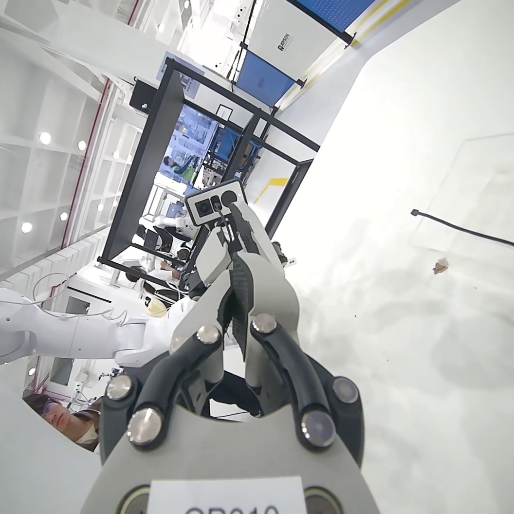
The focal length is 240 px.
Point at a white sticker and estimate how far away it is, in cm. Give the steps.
Location: (281, 495)
Edge pixels: (150, 495), (303, 495)
Size in pixels = 303 - 150 = 153 px
Physical size ≈ 3.2 cm
Distance from the camera = focal length · physical size / size in pixels = 240 · 3.2 / 153 = 5.0 cm
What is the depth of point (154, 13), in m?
3.810
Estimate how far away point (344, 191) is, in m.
0.379
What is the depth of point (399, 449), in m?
0.167
